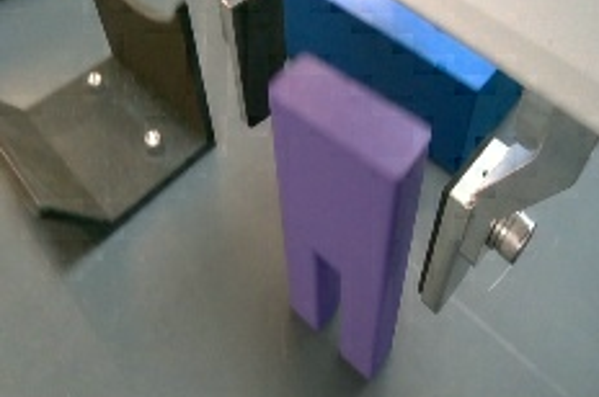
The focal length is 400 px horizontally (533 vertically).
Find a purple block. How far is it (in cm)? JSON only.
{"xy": [349, 161], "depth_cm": 12.3}
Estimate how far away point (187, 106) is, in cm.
26.0
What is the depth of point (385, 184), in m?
0.117
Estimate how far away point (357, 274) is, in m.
0.152
